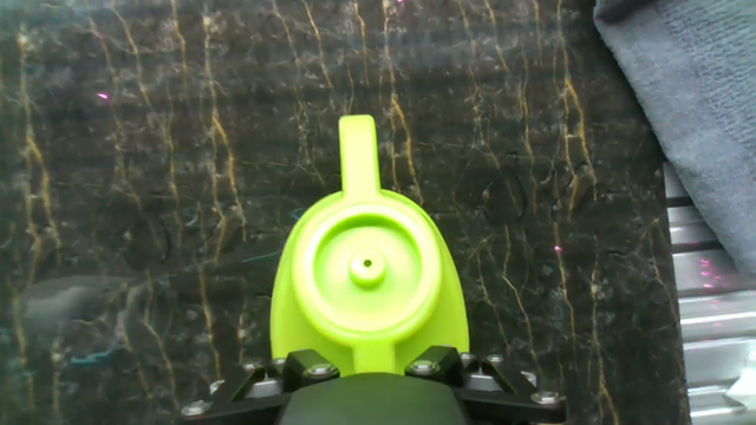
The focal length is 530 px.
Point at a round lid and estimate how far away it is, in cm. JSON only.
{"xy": [366, 266], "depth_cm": 28.3}
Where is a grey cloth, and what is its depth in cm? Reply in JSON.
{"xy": [680, 41], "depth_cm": 44.7}
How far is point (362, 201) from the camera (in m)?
0.293
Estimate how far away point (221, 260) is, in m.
0.438
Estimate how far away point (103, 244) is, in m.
0.433
